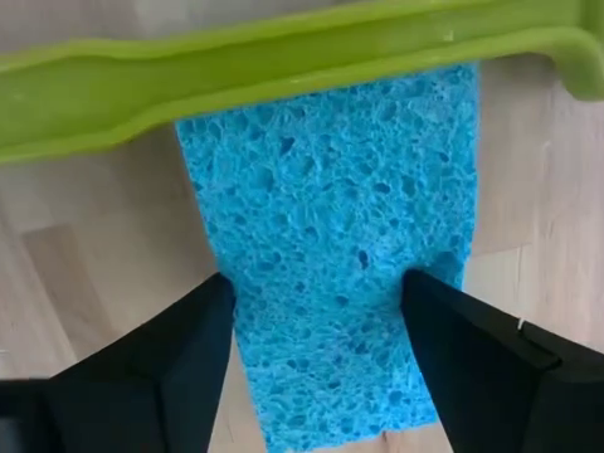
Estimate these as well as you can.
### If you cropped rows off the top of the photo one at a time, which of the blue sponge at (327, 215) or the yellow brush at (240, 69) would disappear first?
The yellow brush

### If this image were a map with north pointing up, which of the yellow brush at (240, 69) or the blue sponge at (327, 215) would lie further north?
The yellow brush

